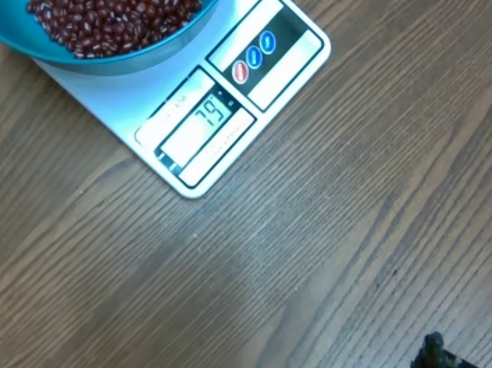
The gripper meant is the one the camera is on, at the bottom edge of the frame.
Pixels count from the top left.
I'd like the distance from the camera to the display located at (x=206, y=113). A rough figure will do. roughly 12 inches
